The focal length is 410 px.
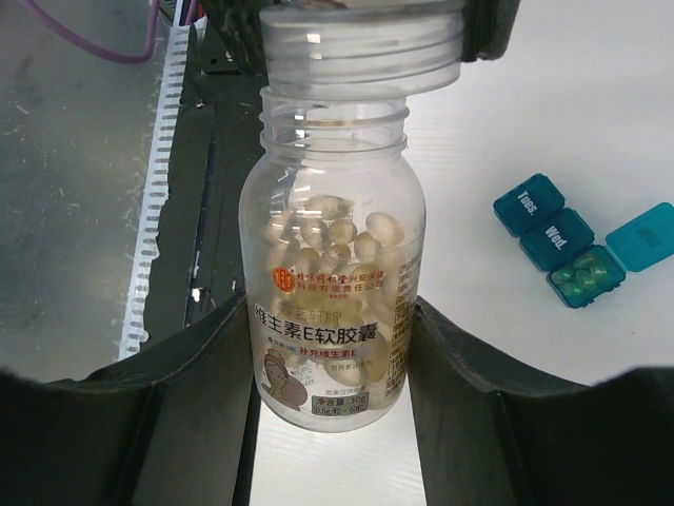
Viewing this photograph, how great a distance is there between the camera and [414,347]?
0.400 ft

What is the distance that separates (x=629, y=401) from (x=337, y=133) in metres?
0.069

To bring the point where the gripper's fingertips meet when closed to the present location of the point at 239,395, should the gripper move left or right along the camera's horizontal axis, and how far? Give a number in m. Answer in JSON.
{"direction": "left", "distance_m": 0.026}

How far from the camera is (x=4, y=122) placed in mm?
456

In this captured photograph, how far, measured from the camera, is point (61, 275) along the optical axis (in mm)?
403

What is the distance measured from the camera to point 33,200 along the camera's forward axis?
1.401 feet

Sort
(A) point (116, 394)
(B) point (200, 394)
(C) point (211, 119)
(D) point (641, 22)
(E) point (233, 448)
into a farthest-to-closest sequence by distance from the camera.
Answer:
(C) point (211, 119) → (D) point (641, 22) → (E) point (233, 448) → (B) point (200, 394) → (A) point (116, 394)

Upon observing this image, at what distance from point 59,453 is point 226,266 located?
311mm

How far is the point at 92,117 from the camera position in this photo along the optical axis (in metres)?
0.420

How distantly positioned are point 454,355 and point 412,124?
0.270 m

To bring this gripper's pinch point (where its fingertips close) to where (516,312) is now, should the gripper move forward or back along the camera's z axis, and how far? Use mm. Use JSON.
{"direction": "forward", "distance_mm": 136}

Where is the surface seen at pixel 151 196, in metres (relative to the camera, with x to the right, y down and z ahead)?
(-0.176, -0.052, 0.385)

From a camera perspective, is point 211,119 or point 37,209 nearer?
point 211,119

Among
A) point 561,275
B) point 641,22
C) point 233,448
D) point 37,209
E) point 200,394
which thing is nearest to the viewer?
point 200,394

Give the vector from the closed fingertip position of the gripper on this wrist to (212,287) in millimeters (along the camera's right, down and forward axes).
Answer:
(-106, 12, 207)

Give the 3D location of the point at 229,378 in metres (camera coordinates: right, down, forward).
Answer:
(-0.029, 0.033, 0.109)

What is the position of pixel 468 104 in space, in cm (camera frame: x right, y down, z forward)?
(9.9, -11.3, 31.5)

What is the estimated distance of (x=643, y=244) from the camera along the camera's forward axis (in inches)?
9.62

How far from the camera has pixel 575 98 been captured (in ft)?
0.962

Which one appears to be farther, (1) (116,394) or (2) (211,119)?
(2) (211,119)

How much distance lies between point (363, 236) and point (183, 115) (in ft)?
1.155

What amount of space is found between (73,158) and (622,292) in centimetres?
49.9

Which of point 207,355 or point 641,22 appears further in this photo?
point 641,22

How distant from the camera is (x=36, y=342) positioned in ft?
1.316

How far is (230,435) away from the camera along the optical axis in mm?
111

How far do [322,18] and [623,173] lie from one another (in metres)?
0.287

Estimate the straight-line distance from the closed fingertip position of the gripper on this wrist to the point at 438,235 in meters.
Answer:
0.179
